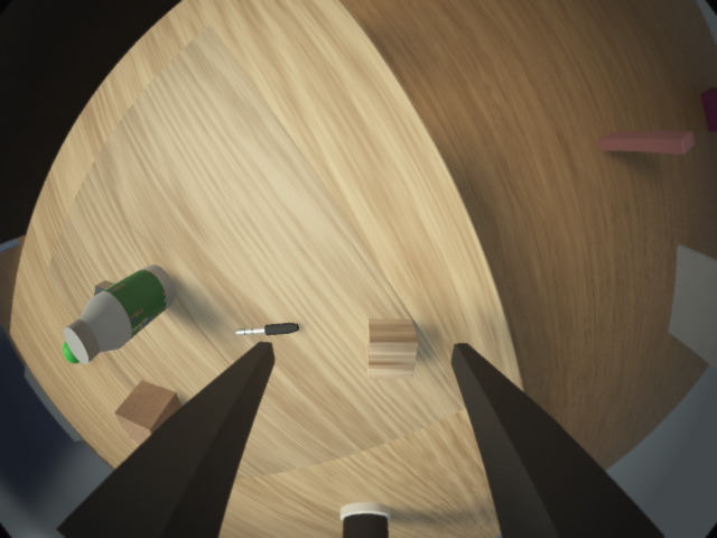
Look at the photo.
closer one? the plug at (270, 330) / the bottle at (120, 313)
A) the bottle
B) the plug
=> A) the bottle
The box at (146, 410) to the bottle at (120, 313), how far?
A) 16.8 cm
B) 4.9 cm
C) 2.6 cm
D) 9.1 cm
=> A) 16.8 cm
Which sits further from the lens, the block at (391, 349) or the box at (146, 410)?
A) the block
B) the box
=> B) the box
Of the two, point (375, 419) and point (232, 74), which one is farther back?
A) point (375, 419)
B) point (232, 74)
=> A) point (375, 419)
